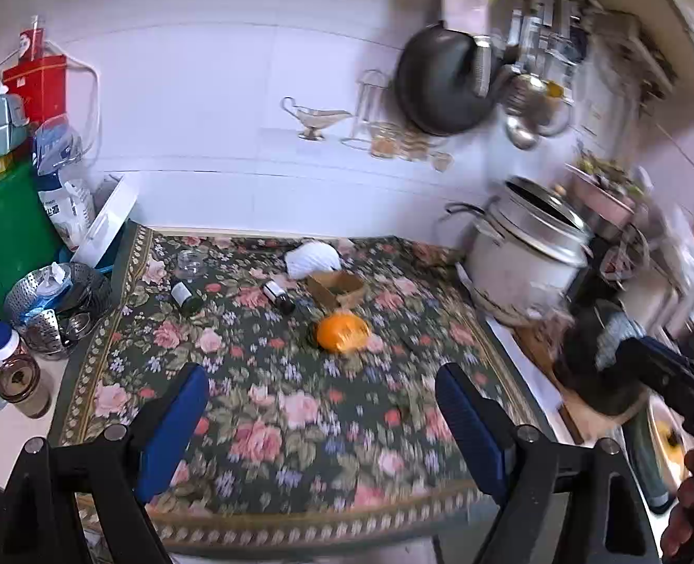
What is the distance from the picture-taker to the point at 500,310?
626mm

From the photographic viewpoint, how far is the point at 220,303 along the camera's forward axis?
1.711 ft

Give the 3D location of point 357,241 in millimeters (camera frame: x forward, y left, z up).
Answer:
(714, -25, 91)

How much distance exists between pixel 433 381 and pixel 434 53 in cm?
54.0

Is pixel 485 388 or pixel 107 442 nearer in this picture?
pixel 107 442

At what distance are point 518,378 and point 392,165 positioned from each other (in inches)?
19.32

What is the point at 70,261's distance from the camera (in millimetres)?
398

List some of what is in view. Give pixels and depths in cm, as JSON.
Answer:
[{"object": "floral cloth", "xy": [301, 441], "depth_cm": 36.3}]

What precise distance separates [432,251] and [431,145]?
0.23 m

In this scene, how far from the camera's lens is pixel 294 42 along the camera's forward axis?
17.41 inches

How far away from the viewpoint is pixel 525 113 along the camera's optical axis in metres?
0.53

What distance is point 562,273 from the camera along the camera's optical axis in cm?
54.4

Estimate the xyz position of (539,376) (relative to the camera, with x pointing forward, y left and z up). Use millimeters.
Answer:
(524, -376, -181)

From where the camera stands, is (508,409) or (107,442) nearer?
(107,442)

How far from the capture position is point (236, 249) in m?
0.65

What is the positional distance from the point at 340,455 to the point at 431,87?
0.58m

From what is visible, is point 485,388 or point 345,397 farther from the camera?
point 485,388

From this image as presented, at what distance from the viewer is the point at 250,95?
1.598 feet
